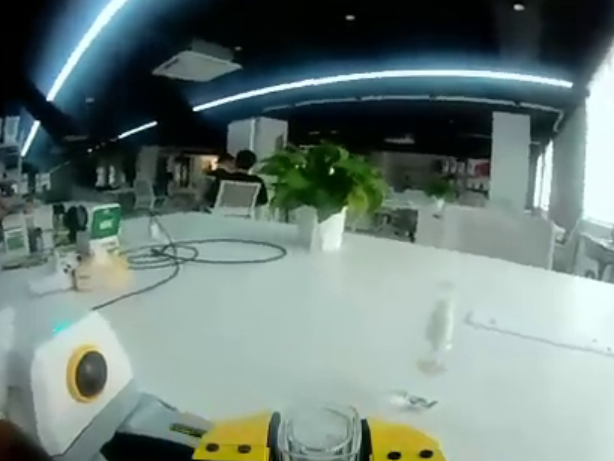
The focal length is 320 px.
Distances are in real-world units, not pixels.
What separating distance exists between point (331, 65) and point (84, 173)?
4178 millimetres

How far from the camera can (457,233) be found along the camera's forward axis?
110.6 cm

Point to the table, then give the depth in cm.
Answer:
[282,332], 41.2 cm

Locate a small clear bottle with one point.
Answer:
[437,332]

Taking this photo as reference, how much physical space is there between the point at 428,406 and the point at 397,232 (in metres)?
3.418

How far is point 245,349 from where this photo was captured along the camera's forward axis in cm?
36.2

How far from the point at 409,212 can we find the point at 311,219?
2.839 m

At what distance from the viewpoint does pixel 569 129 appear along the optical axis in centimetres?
330.3

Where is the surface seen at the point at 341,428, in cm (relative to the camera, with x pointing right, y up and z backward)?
(1.1, -6.4, -8.9)

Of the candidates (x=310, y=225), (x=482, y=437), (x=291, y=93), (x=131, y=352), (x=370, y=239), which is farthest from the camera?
(x=291, y=93)

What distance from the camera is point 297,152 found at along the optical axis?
0.867 m

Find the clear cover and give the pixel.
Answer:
(319, 448)

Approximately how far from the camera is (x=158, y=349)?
340 mm

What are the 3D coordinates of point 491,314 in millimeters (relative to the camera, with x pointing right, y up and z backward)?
(323, -141, -477)

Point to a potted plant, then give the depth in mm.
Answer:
(317,183), 829 mm

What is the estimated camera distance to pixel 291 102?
4908 mm

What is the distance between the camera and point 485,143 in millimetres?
4569

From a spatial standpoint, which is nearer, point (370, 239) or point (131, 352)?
point (131, 352)

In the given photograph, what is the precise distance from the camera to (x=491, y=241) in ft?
3.366

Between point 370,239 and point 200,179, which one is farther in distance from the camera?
point 200,179

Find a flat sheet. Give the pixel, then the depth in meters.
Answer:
(539, 335), 0.388 meters

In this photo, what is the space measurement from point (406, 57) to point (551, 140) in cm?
310.2
